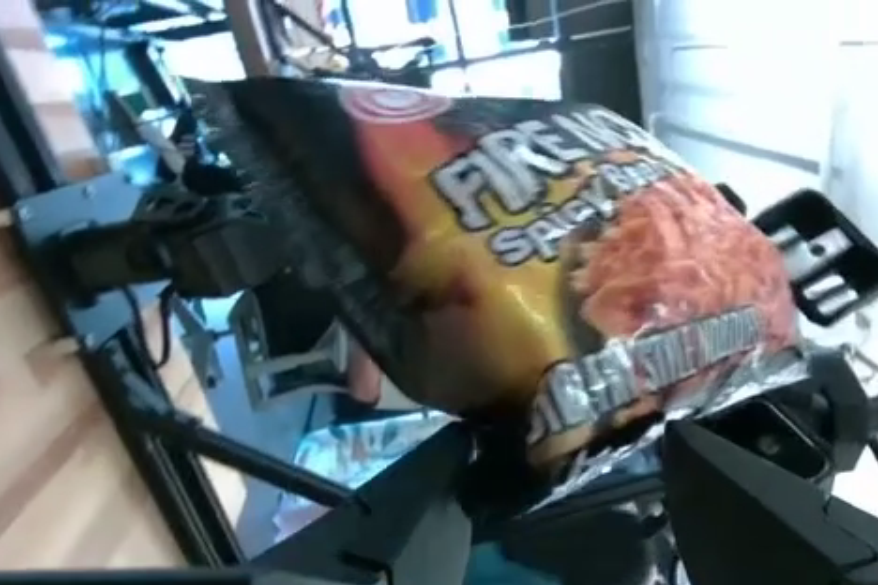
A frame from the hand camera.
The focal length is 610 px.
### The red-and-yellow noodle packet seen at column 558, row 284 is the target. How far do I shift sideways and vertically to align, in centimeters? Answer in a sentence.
For the TCP to aim directly at the red-and-yellow noodle packet seen at column 558, row 284, the required in-plane correction is 0 cm left and 3 cm up.

